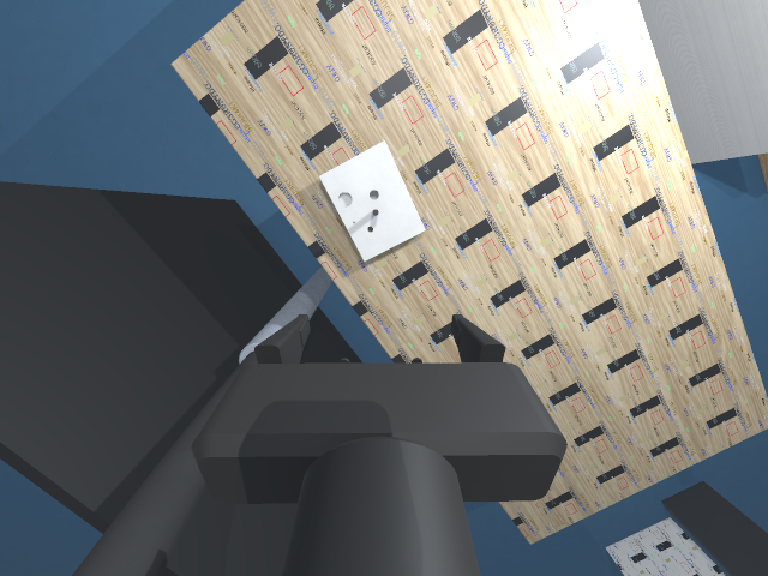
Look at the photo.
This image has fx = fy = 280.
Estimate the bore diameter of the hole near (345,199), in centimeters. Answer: 2.6
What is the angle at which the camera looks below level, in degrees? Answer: 75
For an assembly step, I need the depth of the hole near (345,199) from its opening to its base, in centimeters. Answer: 0.7
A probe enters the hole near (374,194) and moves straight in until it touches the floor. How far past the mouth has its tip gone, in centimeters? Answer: 1.7
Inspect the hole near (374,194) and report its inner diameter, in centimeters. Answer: 1.7
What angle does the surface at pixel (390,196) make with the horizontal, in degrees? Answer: 0
